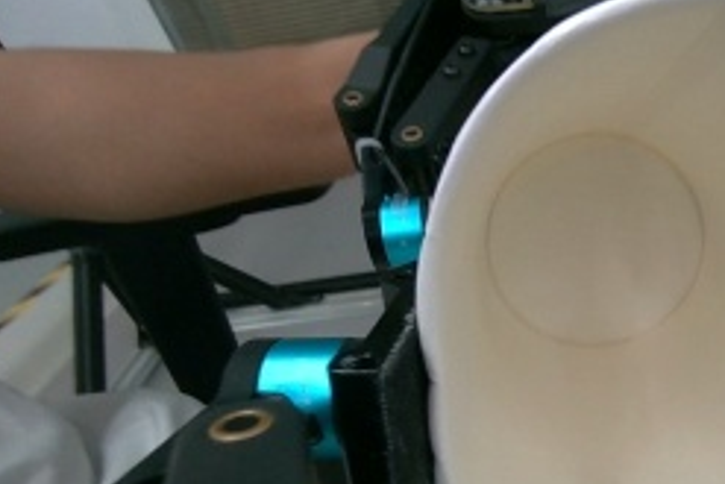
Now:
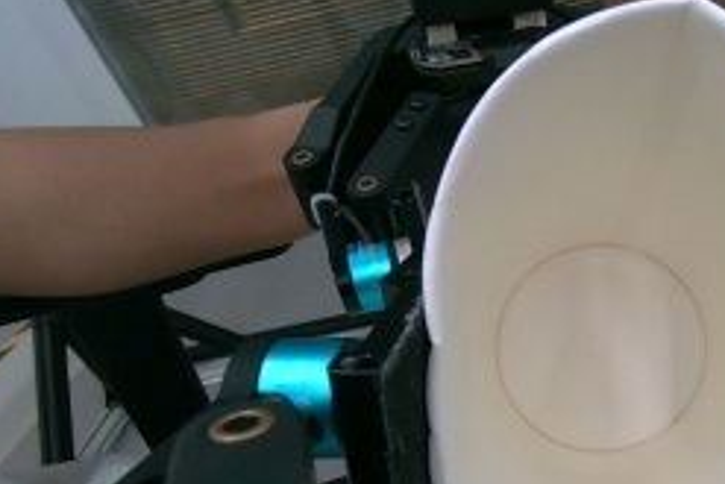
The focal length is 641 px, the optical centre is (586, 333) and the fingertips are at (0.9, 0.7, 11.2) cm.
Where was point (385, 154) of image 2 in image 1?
[431, 102]
